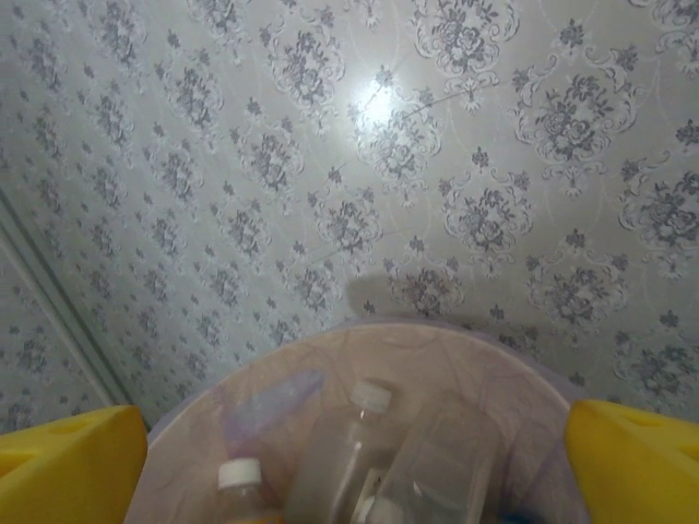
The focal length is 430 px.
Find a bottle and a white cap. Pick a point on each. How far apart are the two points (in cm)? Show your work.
Bottle: at (355, 439), depth ~ 31.2 cm
White cap: at (238, 472), depth ~ 30.5 cm
Offset across the image ~ 8.7 cm
Depth offset = 31.2 - 30.5 = 0.7 cm
Straight-line distance = sqrt(offset across the image**2 + depth offset**2) = sqrt(8.7**2 + 0.7**2) = 8.7 cm
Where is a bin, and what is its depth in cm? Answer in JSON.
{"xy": [260, 412], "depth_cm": 33.9}
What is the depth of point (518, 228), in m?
0.307
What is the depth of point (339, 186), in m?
0.351
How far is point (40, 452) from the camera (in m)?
0.070
